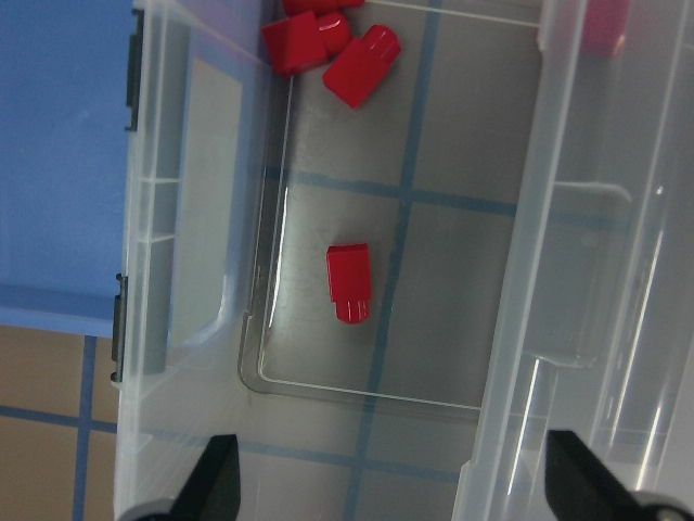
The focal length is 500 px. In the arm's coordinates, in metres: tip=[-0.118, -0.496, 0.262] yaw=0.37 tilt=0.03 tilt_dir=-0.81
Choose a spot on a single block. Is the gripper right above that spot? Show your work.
Single block: pixel (349, 282)
Where the gripper would land: (365, 298)
Error right in the picture ~ -0.011 m
Error up in the picture ~ 0.012 m
Picture right, in the arm's axes = (cos(yaw), sin(yaw)) = (cos(0.37), sin(0.37)) = (0.932, 0.362)
Picture up, in the arm's axes = (-sin(yaw), cos(yaw)) = (-0.362, 0.932)
Move = error right * picture right + error up * picture up = -0.011 * (0.932, 0.362) + 0.012 * (-0.362, 0.932) = (-0.015, 0.007) m
Target = tip + move = (-0.118, -0.496) + (-0.015, 0.007) = (-0.133, -0.489) m
Length of the move = sqrt((-0.015)**2 + 0.007**2) = 0.017 m
Lined up (within 0.02 m)? 0.017 < 0.02, so yes
